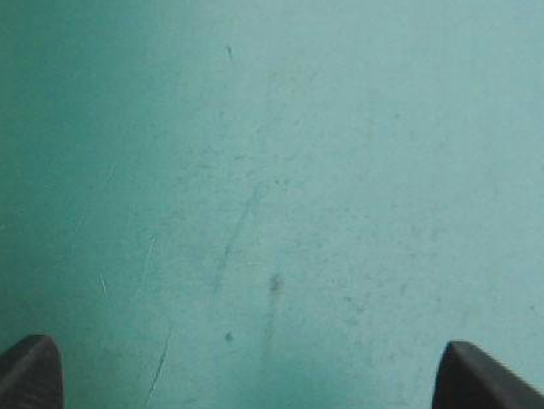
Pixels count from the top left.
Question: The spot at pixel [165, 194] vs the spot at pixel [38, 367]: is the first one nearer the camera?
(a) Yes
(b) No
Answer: b

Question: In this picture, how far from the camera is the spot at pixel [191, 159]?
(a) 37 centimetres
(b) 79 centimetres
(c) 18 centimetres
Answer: a

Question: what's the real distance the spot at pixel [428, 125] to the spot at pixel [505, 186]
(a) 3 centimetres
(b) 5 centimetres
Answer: b

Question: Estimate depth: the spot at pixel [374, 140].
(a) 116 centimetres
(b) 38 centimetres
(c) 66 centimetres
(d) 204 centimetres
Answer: b

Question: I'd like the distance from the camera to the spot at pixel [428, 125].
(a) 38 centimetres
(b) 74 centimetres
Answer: a

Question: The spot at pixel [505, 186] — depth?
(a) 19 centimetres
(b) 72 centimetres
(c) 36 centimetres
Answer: c

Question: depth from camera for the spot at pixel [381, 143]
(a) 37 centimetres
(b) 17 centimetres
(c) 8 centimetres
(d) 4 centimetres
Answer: a

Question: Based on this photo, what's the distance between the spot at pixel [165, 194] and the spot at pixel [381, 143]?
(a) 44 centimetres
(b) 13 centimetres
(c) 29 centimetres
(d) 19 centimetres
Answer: b

